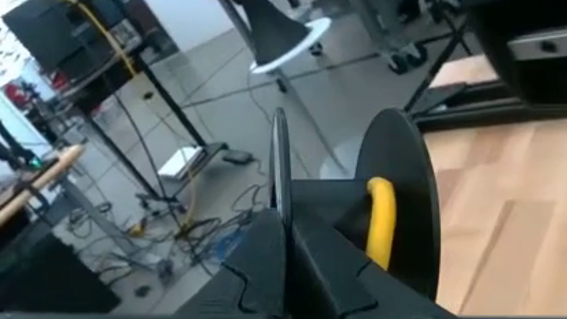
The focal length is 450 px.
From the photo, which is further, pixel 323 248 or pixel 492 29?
pixel 492 29

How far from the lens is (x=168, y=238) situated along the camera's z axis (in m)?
2.522

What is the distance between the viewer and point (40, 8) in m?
2.246

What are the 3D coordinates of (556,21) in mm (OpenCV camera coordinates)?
(101, -51, 171)

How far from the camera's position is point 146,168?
10.490 ft

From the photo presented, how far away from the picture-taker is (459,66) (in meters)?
0.694

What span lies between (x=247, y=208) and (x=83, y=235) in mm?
1032

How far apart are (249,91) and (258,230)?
156.68 inches

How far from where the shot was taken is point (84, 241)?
2.528 m

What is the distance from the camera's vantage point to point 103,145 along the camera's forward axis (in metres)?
2.726

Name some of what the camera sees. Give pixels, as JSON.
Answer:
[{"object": "reel", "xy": [282, 178]}]

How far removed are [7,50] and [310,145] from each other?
3.122 meters

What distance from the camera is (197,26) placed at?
534.5cm

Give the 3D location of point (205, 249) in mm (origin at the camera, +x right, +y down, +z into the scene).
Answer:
(-395, 448, 2204)

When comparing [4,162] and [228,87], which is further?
[228,87]

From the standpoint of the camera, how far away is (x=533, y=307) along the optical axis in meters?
0.351

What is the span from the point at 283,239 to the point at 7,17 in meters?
2.651

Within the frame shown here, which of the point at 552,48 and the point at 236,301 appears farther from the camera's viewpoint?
the point at 552,48
